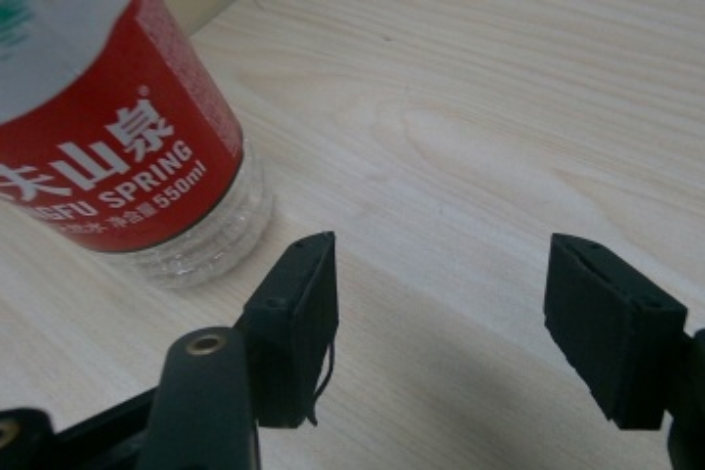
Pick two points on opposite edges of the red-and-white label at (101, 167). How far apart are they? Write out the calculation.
Real size ≈ 5.4 cm
Opposite edges: (43, 220), (206, 74)
Size in the image = √((206 - 43)² + (220 - 74)²) = 219 px
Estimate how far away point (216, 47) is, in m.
0.225
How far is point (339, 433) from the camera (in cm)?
12.3
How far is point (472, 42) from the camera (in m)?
0.208
